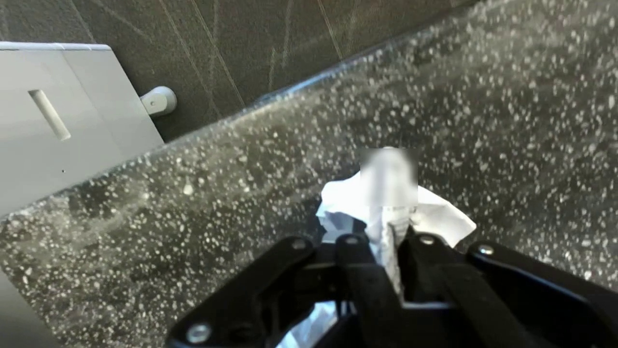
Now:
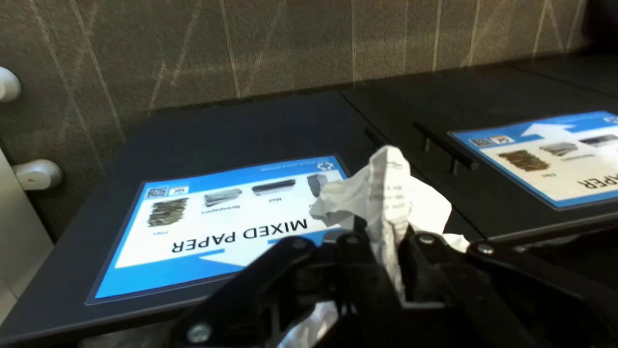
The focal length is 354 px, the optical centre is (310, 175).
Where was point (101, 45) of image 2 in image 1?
[225, 48]
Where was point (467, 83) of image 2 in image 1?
out of view
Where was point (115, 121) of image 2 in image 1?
hidden
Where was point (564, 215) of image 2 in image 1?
out of view
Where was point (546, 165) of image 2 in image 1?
out of view
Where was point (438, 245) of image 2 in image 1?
on the gripper
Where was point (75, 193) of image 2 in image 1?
hidden
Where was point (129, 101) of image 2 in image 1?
[252, 90]
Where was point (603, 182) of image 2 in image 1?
out of view
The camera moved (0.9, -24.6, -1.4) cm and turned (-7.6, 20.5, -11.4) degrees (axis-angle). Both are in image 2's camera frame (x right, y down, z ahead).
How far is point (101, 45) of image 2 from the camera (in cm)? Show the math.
Match in image 1: (225, 48)
Lens distortion: small
Corrected for the turn = (225, 48) rotated by (7.6, -20.5, 11.4) degrees = (101, -67)
Shift in y = -67 - 45 = -112 px
Pixels from centre = -67 - 175 = -242 px
Depth = (focal length × move down - pixels from centre × move ahead) / shift = (354 × (-24.6) - (-242) × (-1.4)) / (-112) = (-8708.4 - 338.8) / (-112) = -9047.2 / (-112) = 80.8 cm
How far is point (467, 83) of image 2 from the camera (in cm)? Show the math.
Match in image 1: out of view, so can't triangulate
Depth ≈ 84.1 cm
